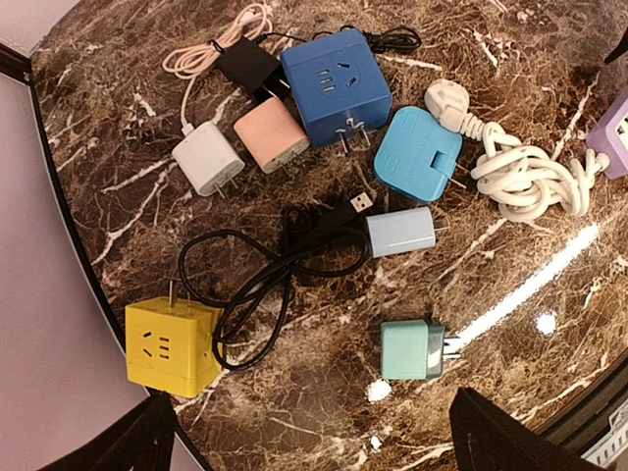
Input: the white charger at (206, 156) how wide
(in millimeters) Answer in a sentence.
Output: The real-world width of the white charger at (206, 156) is close to 41 millimeters.
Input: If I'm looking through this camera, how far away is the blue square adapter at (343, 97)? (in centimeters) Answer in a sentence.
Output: Along the camera's viewing axis, the blue square adapter at (343, 97) is 19.7 centimeters out.
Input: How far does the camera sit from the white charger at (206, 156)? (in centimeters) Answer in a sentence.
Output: The z-distance from the camera to the white charger at (206, 156) is 24.2 centimeters.
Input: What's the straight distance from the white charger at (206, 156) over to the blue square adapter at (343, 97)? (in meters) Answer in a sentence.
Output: Measured in 3D, the distance from the white charger at (206, 156) to the blue square adapter at (343, 97) is 0.111 meters.
